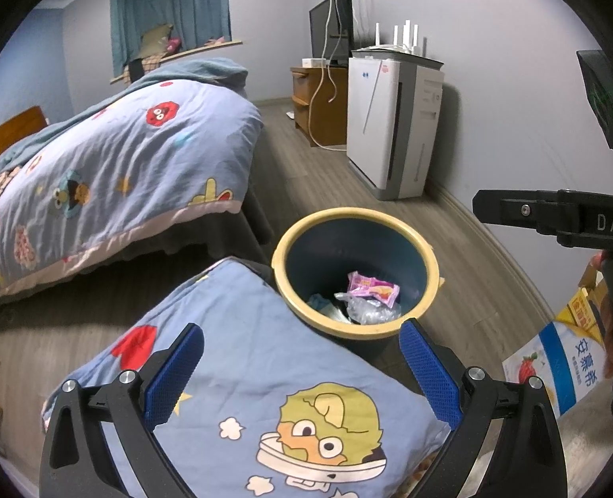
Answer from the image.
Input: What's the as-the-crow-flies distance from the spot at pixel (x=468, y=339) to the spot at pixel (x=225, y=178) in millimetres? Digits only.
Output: 679
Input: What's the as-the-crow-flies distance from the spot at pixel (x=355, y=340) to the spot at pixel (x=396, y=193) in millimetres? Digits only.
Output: 802
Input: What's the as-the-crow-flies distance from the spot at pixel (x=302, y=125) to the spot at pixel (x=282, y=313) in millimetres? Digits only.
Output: 1451
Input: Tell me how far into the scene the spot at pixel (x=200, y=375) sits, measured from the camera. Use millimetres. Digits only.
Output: 267
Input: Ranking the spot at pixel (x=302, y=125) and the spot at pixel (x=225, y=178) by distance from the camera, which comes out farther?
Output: spot at pixel (x=302, y=125)
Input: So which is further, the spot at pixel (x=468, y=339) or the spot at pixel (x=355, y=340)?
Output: spot at pixel (x=468, y=339)
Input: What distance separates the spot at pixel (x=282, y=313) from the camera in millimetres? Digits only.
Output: 333
